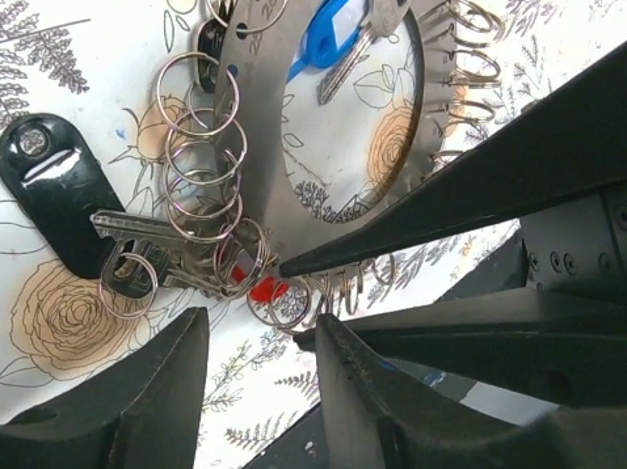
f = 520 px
> Give the depth of pixel [62, 58] relative to the camera.
118 mm
> Give the depth of pixel [84, 313] relative to the camera.
142 mm
> What's the camera depth reading for pixel [318, 235]?
196 mm
> camera to pixel [41, 181] distance pls
121 mm
> In this picture, how far from the camera is pixel [294, 206]?
182 mm
